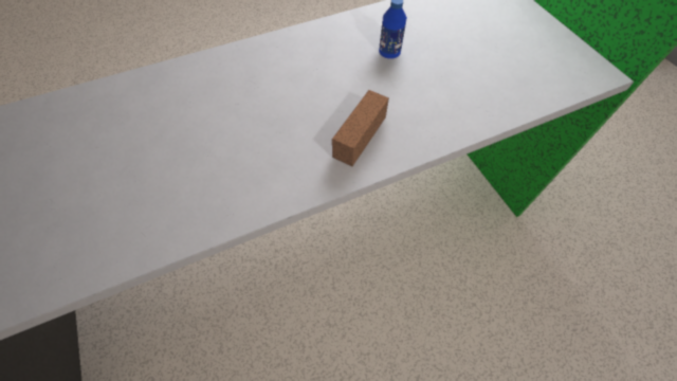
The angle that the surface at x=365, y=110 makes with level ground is 0°.
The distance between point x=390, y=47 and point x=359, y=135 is 32.9 centimetres.
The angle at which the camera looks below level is 59°.
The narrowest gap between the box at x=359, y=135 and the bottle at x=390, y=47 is 19.2 centimetres.
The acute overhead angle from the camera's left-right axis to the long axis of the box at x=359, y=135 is 60°.
